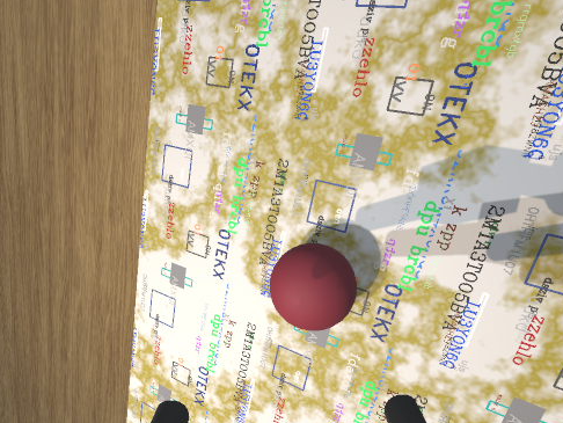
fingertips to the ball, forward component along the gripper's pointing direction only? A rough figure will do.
8 cm.

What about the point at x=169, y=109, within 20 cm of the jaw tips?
No.

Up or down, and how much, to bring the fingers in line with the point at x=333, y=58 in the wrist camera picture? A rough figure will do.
Up: 16 cm.

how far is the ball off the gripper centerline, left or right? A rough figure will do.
Right: 2 cm.

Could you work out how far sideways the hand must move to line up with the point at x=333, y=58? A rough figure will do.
Right: 4 cm.

